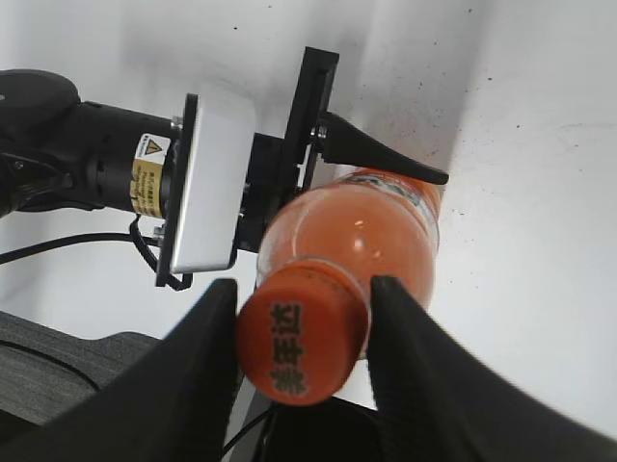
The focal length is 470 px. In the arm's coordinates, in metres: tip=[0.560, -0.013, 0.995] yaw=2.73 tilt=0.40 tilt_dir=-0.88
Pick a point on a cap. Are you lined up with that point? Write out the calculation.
Cap: at (301, 347)
Going straight down, the gripper lands at: (305, 312)
Gap right in the picture ~ 0.005 m
Gap up in the picture ~ 0.000 m
Picture right, in the arm's axes = (cos(yaw), sin(yaw)) = (cos(2.73), sin(2.73)) = (-0.916, 0.400)
Picture up, in the arm's axes = (-sin(yaw), cos(yaw)) = (-0.400, -0.916)
Move = gap right * picture right + gap up * picture up = 0.005 * (-0.916, 0.400) + 0.000 * (-0.400, -0.916) = (-0.005, 0.002) m
Target = tip + move = (0.560, -0.013) + (-0.005, 0.002) = (0.555, -0.011) m
Distance to move = sqrt((-0.005)**2 + 0.002**2) = 0.005 m
Lined up (within 0.02 m)? 0.005 < 0.02, so yes
